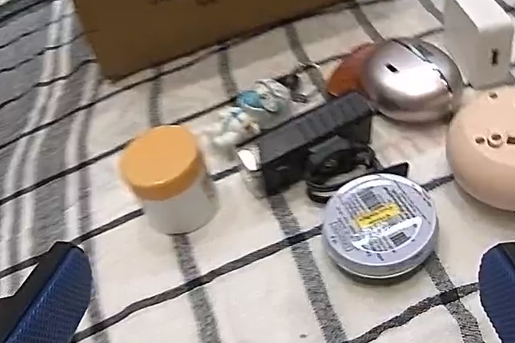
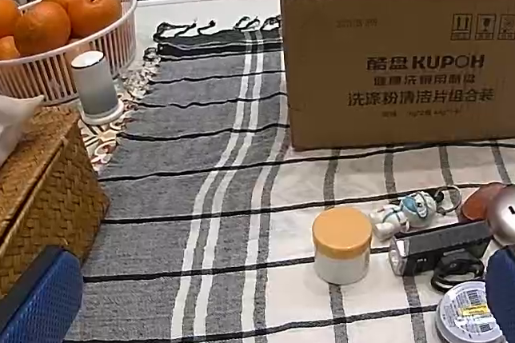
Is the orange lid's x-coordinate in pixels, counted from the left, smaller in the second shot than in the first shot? No.
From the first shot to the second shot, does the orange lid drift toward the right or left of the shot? Right.
